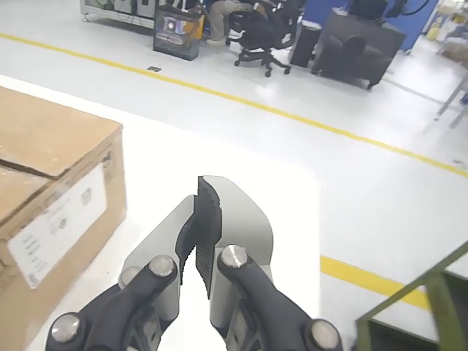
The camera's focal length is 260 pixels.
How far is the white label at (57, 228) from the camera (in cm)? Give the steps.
Physical size ≈ 12.4 cm
Edge pixels: (18, 268), (104, 182)
Size in pixels = √((104 - 18)² + (268 - 182)²) = 122 px
Depth = focal length · physical size / size in pixels = 260 · 12.4 / 122 = 26.4 cm
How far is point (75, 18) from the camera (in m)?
3.254
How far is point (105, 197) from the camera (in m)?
0.336
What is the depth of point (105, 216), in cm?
35.7
